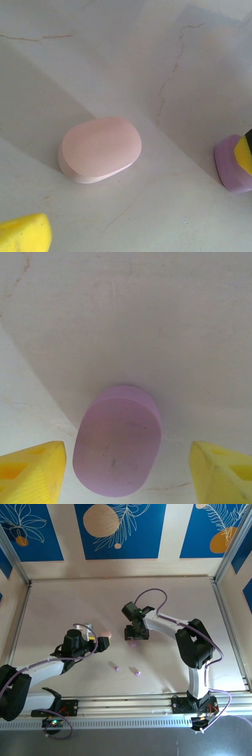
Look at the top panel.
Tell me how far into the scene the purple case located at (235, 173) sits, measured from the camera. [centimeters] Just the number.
22.0
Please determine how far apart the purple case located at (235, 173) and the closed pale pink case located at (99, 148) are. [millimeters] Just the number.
135
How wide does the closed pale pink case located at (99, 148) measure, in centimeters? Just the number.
4.1
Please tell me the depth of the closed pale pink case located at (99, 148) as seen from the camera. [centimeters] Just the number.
15.3
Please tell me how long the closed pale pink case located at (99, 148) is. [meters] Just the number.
0.060
